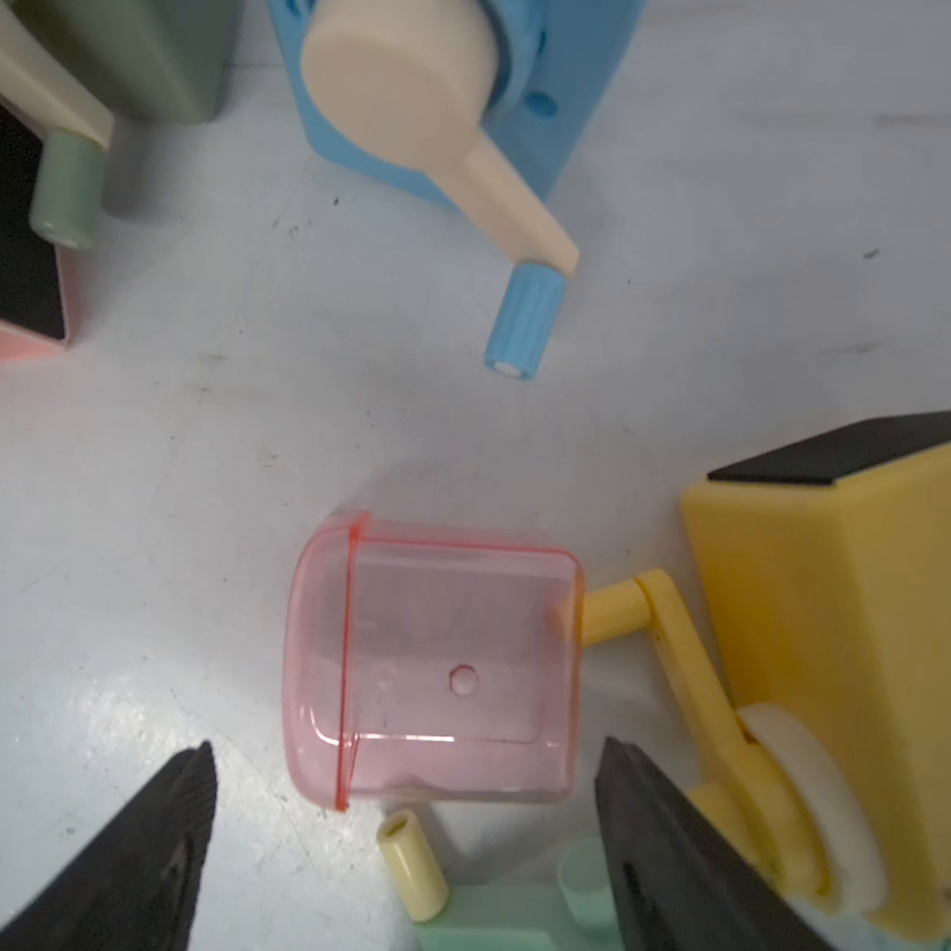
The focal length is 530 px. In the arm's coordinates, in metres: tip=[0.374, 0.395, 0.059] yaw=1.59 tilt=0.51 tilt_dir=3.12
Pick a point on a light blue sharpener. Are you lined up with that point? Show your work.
Light blue sharpener: at (564, 41)
Going straight down, the gripper lands at: (402, 701)
Offset right in the picture ~ 0.021 m
Offset up in the picture ~ 0.106 m
Picture right, in the arm's axes = (cos(yaw), sin(yaw)) = (cos(1.59), sin(1.59)) = (-0.019, 1.000)
Picture up, in the arm's axes = (-sin(yaw), cos(yaw)) = (-1.000, -0.019)
Move = offset right * picture right + offset up * picture up = 0.021 * (-0.019, 1.000) + 0.106 * (-1.000, -0.019) = (-0.106, 0.019) m
Goal = tip + move = (0.374, 0.395) + (-0.106, 0.019) = (0.268, 0.414) m
Distance to move = sqrt((-0.106)**2 + 0.019**2) = 0.108 m
Lined up (within 0.02 m)? 0.108 >= 0.02, so no
